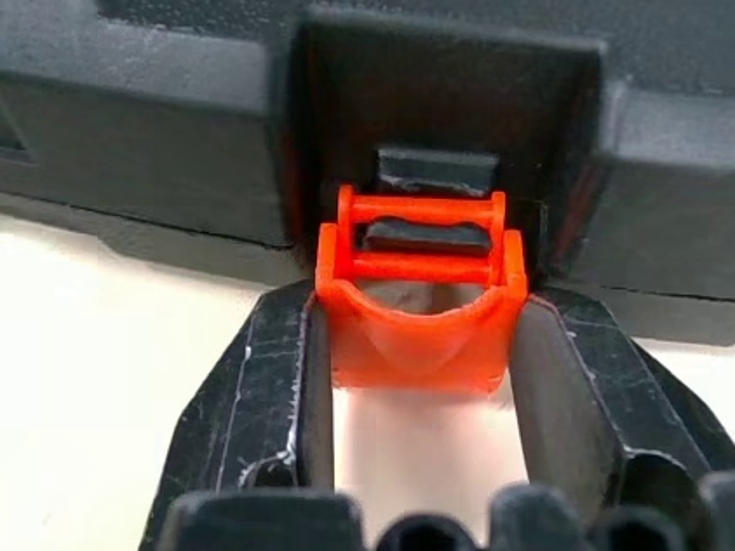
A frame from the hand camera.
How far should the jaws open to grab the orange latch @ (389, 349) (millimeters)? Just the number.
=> 30
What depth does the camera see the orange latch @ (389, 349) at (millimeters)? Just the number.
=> 102
